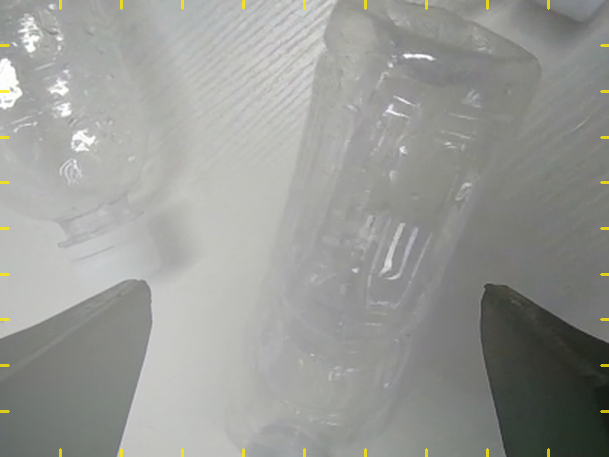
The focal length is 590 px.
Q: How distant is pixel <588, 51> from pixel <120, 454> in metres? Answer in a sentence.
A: It's about 0.27 m.
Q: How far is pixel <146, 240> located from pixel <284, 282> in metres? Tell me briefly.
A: Around 0.06 m, point to point.
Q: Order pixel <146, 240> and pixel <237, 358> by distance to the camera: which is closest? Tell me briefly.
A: Should be pixel <146, 240>.
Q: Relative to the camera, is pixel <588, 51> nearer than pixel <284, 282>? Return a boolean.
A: True
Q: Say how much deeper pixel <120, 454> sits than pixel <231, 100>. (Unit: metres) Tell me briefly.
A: 0.05 m more distance.
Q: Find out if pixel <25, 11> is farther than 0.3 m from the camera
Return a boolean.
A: False
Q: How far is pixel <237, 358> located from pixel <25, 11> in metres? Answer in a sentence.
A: They're about 0.16 m apart.
